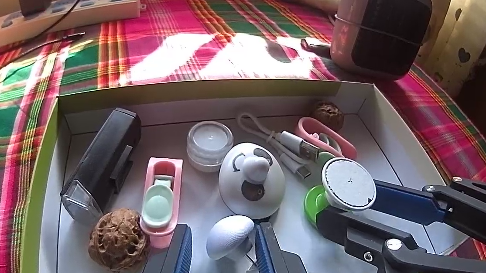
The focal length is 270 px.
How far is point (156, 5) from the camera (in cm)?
33.8
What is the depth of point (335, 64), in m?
0.276
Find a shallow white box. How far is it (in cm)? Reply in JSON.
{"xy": [367, 102], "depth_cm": 20.4}
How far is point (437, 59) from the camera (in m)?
0.625
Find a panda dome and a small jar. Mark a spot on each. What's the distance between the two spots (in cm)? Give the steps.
Panda dome: pixel (251, 181), depth ~ 13.7 cm
Small jar: pixel (210, 141), depth ~ 15.4 cm
Offset in the image plane ~ 3.1 cm
Depth offset = 15.4 - 13.7 = 1.7 cm
Total distance = sqrt(offset in the image plane**2 + depth offset**2) = sqrt(3.1**2 + 1.7**2) = 3.5 cm
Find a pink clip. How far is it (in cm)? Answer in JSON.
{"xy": [328, 135], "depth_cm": 17.5}
